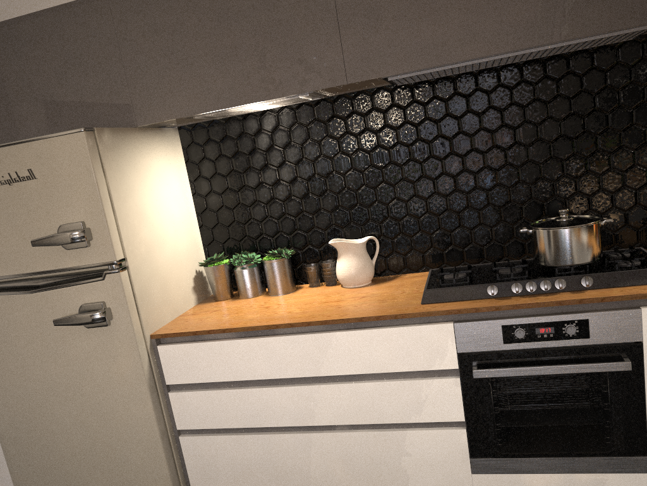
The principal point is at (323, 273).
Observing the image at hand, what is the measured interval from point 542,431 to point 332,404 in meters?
0.76

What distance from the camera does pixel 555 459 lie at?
1.97 meters

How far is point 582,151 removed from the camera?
2253mm

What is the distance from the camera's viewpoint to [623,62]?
84.3 inches

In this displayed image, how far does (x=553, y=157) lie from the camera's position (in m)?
2.28

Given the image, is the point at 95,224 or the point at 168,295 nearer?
the point at 95,224

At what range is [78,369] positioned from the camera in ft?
7.41

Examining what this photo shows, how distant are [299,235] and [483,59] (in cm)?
110

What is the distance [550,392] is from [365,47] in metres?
1.38

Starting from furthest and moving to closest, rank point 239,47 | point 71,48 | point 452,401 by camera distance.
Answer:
1. point 71,48
2. point 239,47
3. point 452,401

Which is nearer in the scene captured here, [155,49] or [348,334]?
[348,334]

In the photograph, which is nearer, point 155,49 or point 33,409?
point 155,49

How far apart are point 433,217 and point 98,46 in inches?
61.6

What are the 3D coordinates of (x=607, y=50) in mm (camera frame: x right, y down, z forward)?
(1089, -853, 2146)

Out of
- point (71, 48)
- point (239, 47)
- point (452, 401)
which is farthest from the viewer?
point (71, 48)

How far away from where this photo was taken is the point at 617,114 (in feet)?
7.18

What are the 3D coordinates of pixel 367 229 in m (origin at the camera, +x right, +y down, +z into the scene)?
(0.20, -0.20, 2.55)

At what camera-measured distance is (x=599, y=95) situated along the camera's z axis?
2190 millimetres

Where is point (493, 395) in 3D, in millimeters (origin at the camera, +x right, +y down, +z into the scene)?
(600, 429, 1971)

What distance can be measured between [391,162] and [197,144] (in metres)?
0.92

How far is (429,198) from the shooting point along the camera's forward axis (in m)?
2.44

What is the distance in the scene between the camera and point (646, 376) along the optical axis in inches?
72.0

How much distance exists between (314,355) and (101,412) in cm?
93
